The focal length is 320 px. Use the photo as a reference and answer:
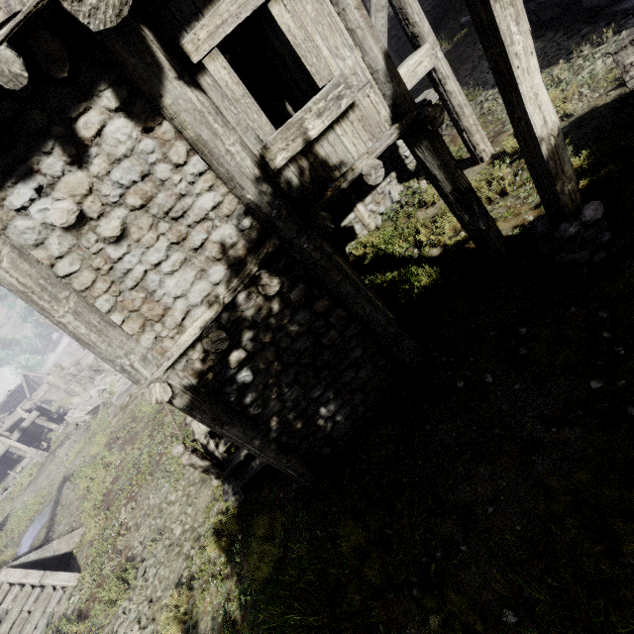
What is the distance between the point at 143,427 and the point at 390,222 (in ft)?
45.5

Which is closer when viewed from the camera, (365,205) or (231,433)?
(231,433)

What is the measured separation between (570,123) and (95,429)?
25.5m

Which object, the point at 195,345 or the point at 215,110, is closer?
the point at 215,110

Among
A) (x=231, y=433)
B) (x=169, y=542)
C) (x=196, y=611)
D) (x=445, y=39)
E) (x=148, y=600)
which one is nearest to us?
(x=231, y=433)

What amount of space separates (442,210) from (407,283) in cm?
220

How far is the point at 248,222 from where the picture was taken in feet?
13.0

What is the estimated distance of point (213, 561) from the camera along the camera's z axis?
661cm

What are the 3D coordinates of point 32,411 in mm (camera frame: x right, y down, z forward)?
(-24693, 8202, 27484)

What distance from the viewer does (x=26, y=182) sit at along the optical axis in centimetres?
329

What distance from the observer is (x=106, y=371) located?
25266 mm

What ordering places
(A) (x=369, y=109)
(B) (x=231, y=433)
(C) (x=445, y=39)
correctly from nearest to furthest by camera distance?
1. (A) (x=369, y=109)
2. (B) (x=231, y=433)
3. (C) (x=445, y=39)

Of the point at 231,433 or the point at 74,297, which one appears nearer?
the point at 74,297

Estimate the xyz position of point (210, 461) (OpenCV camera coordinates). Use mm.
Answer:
(-2428, 3286, 7227)

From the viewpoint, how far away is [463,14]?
1357 centimetres

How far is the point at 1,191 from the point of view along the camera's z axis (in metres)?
3.26

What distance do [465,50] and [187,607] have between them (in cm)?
1837

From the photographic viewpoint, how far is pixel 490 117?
27.1 ft

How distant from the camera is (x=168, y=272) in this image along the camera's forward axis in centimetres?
391

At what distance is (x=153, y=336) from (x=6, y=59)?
278cm

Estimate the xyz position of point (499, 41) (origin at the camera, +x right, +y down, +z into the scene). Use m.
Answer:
(1.76, -2.66, 3.05)

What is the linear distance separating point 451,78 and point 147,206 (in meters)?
6.62

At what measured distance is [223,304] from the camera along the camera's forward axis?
4.10 meters
